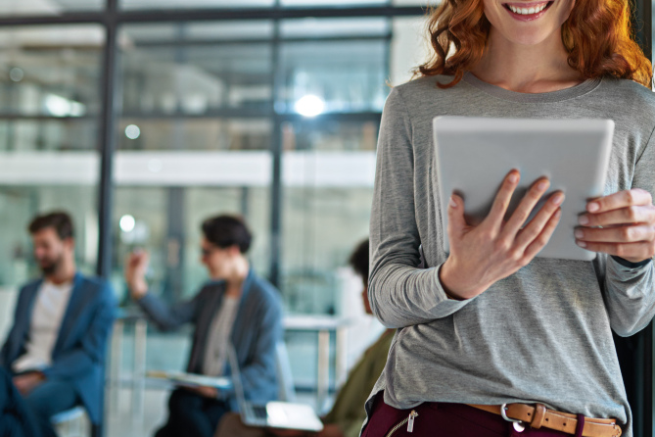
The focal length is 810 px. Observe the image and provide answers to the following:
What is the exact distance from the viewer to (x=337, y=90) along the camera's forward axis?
5.67 meters

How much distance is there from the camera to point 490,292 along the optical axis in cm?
111

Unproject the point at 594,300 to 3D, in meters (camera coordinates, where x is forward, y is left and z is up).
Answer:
(1.13, -0.36, -0.11)

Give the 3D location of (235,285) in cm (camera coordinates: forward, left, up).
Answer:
(413, 47, -34)

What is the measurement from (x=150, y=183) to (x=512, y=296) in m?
5.07

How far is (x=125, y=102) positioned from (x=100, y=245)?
1735mm

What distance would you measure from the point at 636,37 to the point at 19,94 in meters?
4.95

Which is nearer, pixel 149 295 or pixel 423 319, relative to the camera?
pixel 423 319

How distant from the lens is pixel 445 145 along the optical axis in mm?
922

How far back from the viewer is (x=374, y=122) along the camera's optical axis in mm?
5647

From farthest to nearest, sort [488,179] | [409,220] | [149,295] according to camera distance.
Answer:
[149,295]
[409,220]
[488,179]

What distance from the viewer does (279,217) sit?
5805 mm

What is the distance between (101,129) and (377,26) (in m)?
2.16

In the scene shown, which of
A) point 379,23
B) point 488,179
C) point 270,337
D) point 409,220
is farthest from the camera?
point 379,23

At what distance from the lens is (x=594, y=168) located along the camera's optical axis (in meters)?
0.94

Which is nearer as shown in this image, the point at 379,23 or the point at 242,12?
the point at 242,12

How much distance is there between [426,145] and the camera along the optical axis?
114cm

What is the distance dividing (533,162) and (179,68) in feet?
16.6

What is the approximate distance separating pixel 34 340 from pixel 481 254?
3.63 metres

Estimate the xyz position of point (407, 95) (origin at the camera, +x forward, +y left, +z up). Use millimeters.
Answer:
(1181, -116, 179)

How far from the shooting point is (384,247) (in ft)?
3.87

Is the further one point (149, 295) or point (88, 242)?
point (88, 242)

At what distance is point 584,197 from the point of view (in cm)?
98
